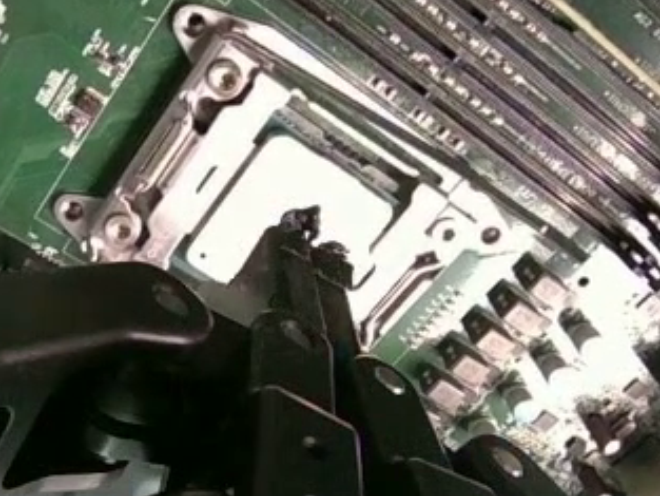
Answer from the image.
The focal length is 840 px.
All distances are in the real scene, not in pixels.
Length of the straight line joining point column 32, row 345 and point column 505, row 89?

around 14.9 cm

Hey, which is nearer the camera, point column 60, row 277 or point column 591, row 159?

point column 60, row 277

the depth at point column 401, row 222?

around 21.6 cm

How far does point column 334, row 127 lie from the point of view of this shot?

around 20.7 cm

Check which of point column 654, row 98 and point column 32, row 345 is farther from the camera.

point column 654, row 98

Distance of point column 505, row 89 from the lens?

around 20.8 cm

Next, the distance between point column 60, row 277 and point column 401, row 222.

around 12.6 cm

